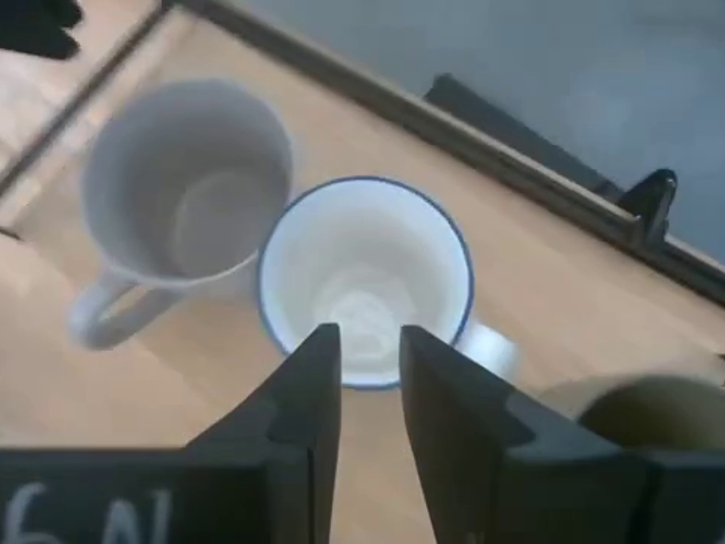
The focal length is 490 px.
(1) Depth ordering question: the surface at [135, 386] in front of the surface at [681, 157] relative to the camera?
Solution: Yes.
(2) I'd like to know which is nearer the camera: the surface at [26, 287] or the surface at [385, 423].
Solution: The surface at [385, 423].
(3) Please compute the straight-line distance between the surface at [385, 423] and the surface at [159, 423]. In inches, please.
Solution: Approx. 9.4 inches.
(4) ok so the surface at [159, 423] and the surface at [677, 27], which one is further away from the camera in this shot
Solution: The surface at [677, 27].
